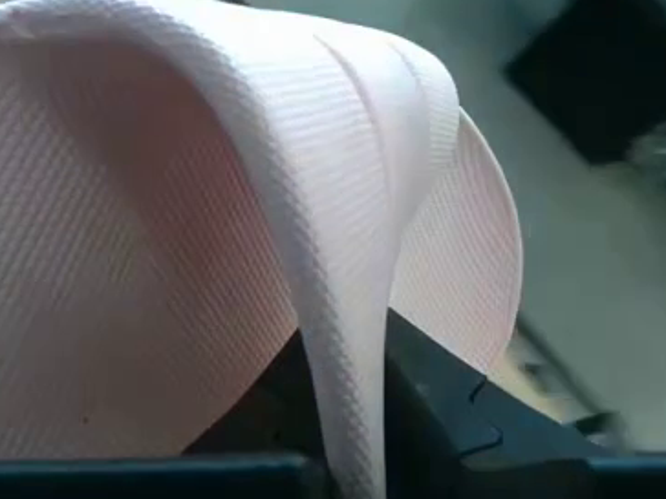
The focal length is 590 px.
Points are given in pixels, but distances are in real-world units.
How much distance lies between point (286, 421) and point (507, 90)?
9.176 feet

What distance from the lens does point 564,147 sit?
8.703 feet

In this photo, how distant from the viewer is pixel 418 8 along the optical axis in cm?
262.2

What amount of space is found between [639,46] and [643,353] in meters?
1.171

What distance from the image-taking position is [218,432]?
0.062m

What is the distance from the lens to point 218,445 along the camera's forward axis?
6.0 centimetres

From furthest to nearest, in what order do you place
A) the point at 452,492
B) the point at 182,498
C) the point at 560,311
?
1. the point at 560,311
2. the point at 452,492
3. the point at 182,498

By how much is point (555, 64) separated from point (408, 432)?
275.6cm

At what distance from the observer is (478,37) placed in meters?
2.759

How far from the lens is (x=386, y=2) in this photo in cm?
250.8

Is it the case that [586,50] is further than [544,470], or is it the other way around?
[586,50]

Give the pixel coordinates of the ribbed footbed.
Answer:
(2, 249)

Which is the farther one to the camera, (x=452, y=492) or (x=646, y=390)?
(x=646, y=390)

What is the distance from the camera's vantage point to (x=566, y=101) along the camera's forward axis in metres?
2.577

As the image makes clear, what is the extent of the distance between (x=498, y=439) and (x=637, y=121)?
2728 mm

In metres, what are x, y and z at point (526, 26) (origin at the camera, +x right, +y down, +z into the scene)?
(0.993, -1.151, 3.063)

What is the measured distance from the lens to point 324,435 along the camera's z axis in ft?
0.208

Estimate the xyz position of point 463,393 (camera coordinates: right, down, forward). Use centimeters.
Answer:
(1.6, 1.7, 7.2)
